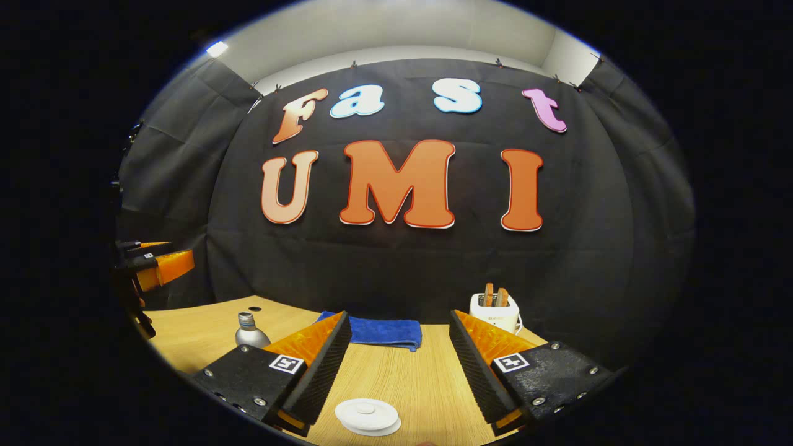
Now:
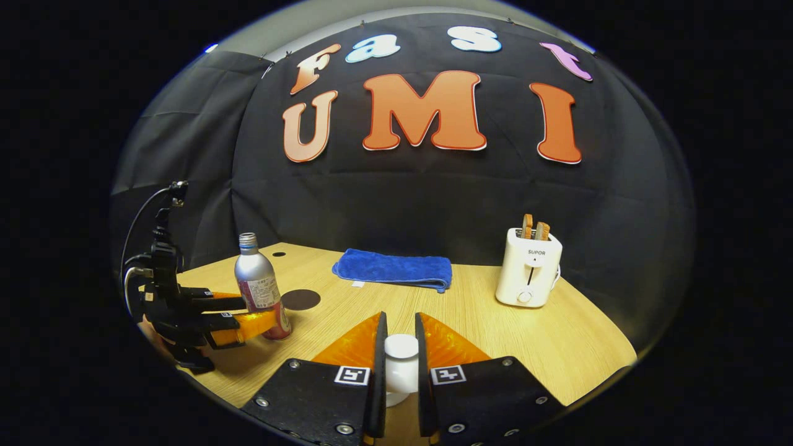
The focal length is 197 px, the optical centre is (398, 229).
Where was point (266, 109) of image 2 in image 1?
[248, 153]
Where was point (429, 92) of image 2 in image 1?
[406, 165]
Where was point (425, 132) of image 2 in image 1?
[398, 209]
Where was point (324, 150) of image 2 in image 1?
[301, 216]
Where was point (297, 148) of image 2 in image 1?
[275, 208]
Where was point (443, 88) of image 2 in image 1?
[419, 161]
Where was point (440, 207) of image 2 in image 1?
[410, 277]
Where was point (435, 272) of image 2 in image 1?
[407, 335]
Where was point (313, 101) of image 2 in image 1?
[294, 159]
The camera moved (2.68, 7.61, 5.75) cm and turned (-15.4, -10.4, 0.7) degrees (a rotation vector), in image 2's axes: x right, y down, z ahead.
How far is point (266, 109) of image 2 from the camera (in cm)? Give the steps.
In image 1: (248, 153)
Lens distortion: too large to triangulate
Estimated depth ~ 61.9 cm
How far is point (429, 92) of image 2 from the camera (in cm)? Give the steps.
In image 1: (406, 165)
Lens distortion: too large to triangulate
Estimated depth ~ 42.3 cm
